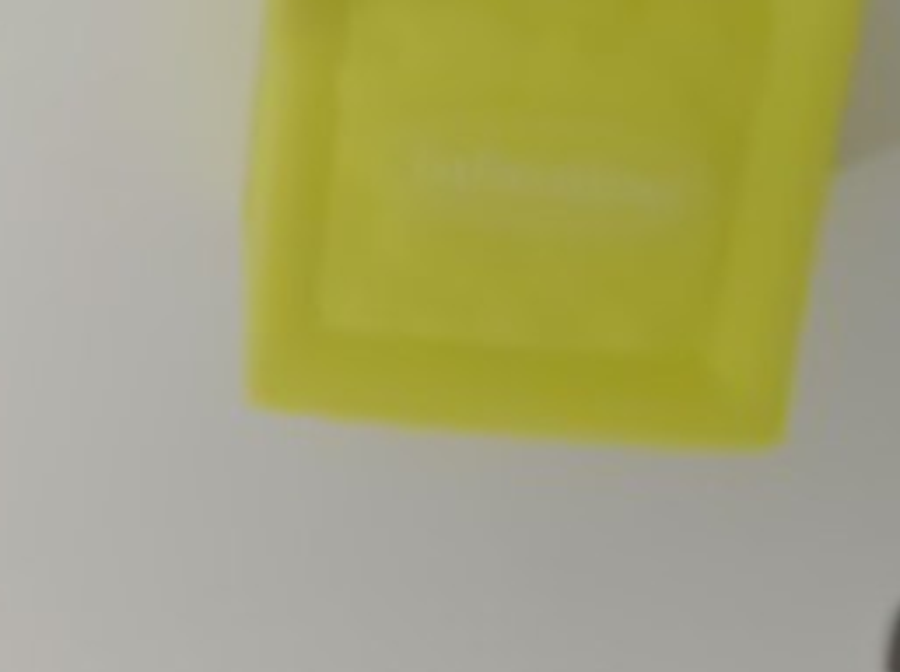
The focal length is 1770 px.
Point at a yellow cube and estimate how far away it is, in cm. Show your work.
Pixel: (551, 57)
Edge pixels: (255, 109), (831, 157)
Size in the image = √((831 − 255)² + (157 − 109)²) = 578 px
Physical size ≈ 5.3 cm
Distance = focal length × physical size ÷ size in the image = 1770 × 5.3 ÷ 578 = 16.2 cm
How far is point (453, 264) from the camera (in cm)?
17.0
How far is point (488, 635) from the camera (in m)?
0.242
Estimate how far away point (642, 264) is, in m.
0.170
